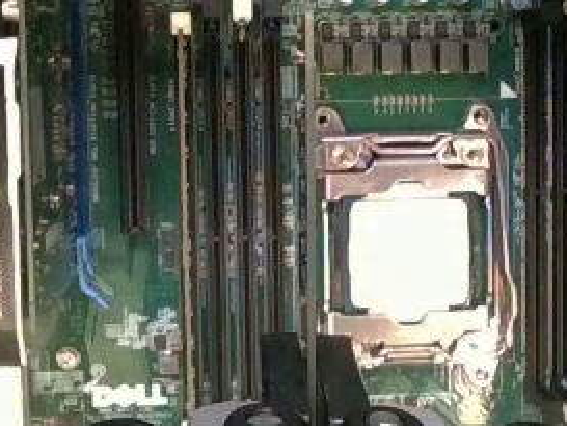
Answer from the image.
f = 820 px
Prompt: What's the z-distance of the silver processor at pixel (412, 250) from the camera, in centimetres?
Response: ~29.4 centimetres

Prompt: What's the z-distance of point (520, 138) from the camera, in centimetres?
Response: ~29.9 centimetres

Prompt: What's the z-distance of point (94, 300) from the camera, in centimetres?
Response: ~29.3 centimetres

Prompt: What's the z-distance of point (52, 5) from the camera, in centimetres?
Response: ~23.6 centimetres

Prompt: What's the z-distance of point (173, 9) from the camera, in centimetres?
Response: ~27.9 centimetres

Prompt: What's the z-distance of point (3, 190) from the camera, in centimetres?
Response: ~21.5 centimetres

